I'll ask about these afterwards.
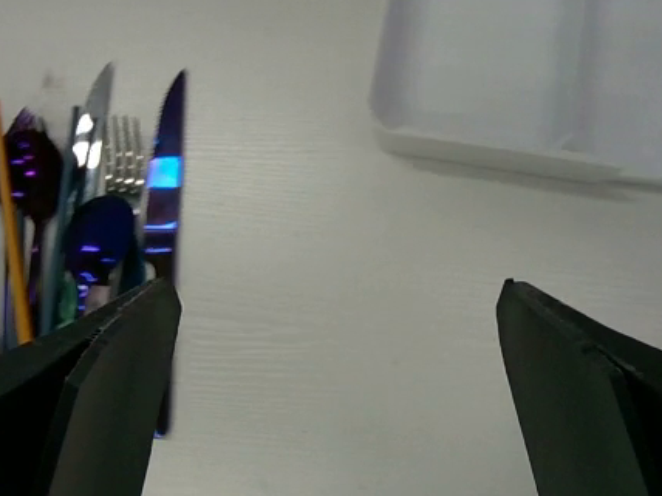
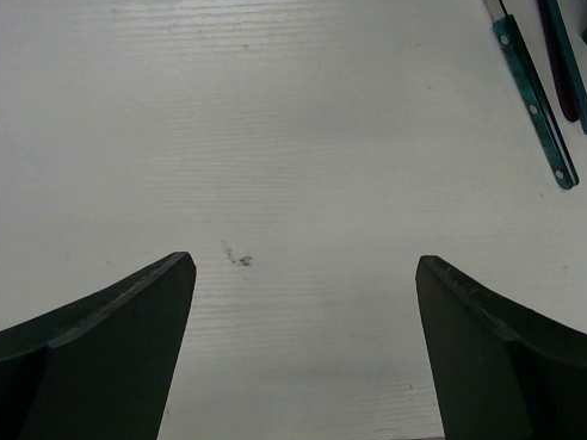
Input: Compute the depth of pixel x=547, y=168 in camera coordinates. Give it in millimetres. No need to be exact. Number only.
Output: 288
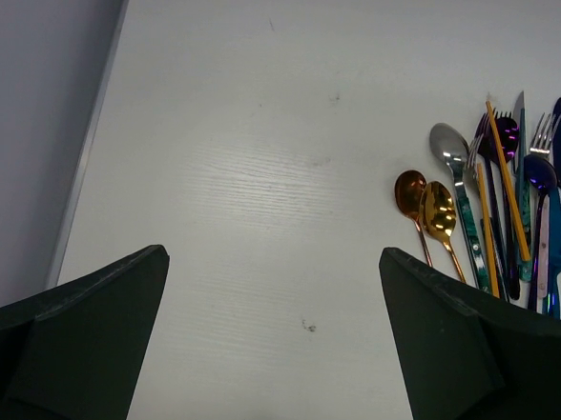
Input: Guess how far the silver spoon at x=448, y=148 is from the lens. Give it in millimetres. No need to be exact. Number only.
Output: 429
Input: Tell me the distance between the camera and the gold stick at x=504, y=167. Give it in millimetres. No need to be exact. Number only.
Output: 411
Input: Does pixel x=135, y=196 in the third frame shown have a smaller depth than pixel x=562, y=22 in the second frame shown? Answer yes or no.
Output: No.
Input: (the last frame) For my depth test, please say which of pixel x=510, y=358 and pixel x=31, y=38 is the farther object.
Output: pixel x=31, y=38
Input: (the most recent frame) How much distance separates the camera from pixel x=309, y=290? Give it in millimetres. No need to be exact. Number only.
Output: 407
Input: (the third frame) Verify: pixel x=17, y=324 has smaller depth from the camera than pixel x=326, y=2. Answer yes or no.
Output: Yes.
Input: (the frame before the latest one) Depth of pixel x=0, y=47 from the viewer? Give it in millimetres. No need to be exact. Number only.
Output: 271
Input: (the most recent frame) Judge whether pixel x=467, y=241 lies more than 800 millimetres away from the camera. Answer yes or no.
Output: No.
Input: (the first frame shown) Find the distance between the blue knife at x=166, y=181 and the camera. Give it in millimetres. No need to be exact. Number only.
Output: 360
